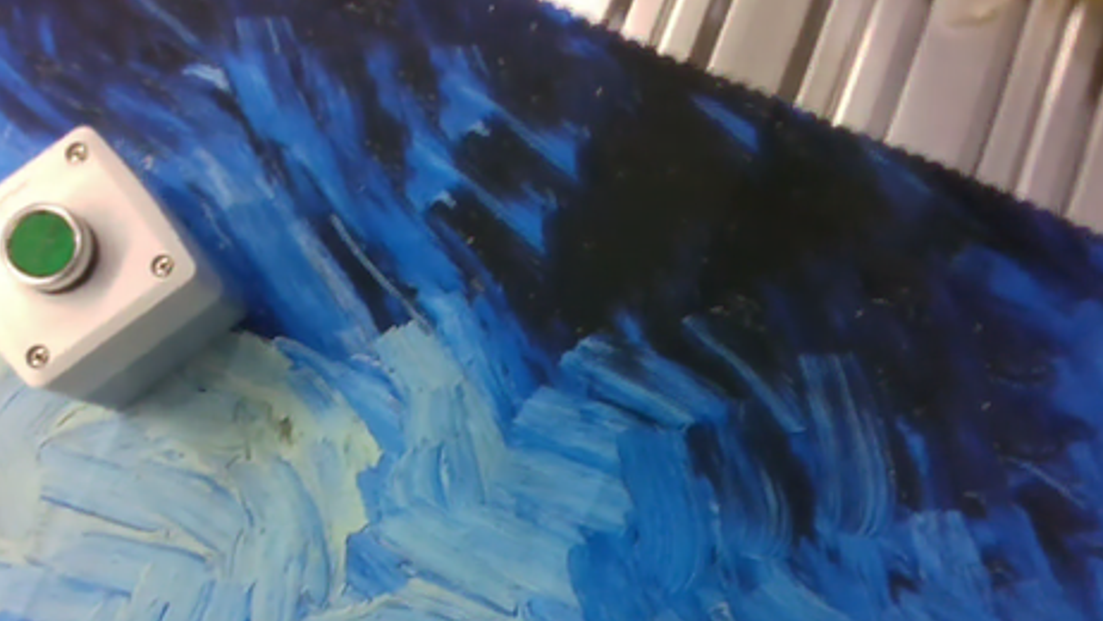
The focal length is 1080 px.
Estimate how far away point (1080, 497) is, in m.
0.41
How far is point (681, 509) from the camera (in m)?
0.42
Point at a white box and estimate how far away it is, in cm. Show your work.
Location: (91, 340)
Edges: (7, 179), (154, 380)
Span in the image = sqrt((154 - 7)^2 + (380 - 179)^2) = 249 px
Real span: about 9.0 cm
Distance = focal length * real span / span in the image = 1080 * 9.0 / 249 = 39.0 cm
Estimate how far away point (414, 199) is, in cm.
42.3
